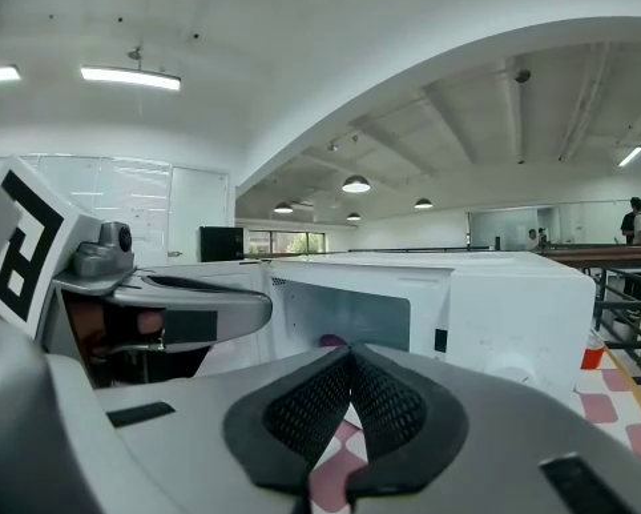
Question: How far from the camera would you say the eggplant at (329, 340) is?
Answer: The camera is 374 mm from the eggplant at (329, 340).

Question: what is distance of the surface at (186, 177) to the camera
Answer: About 2854 mm from the camera.

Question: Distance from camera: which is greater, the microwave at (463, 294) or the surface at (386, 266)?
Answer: Probably the surface at (386, 266).

